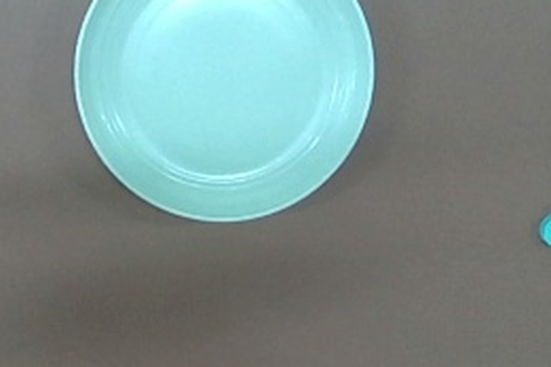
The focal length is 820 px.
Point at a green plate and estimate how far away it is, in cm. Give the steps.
Pixel: (222, 53)
Opposite edges: (74, 71), (372, 71)
Apparent span = 372 − 74 = 298 px
Real span ≈ 19.7 cm
Distance from the camera = focal length × real span ÷ apparent span = 820 × 19.7 ÷ 298 = 54.2 cm
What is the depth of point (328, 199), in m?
0.585
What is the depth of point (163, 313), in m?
0.599
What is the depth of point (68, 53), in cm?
55.8
